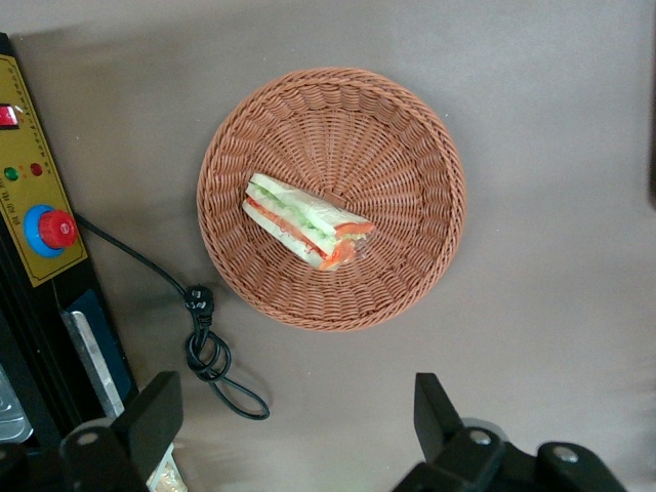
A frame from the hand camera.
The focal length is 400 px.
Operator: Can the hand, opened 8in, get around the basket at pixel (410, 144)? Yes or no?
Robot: No
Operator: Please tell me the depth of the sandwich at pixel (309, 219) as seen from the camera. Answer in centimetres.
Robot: 39.2cm
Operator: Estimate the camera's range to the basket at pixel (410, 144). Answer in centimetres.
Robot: 44.3cm
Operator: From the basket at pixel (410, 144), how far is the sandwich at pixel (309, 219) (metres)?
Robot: 0.151m
